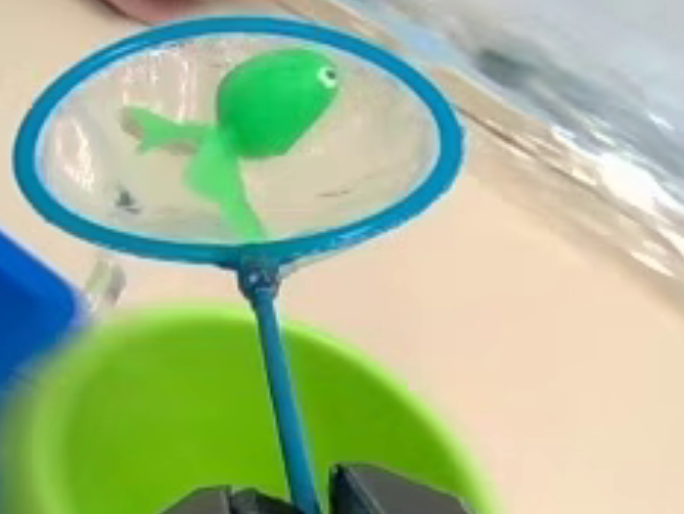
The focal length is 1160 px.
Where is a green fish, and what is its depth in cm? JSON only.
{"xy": [268, 101], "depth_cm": 19.3}
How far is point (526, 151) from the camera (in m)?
0.567
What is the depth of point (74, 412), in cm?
24.6
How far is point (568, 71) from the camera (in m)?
0.612
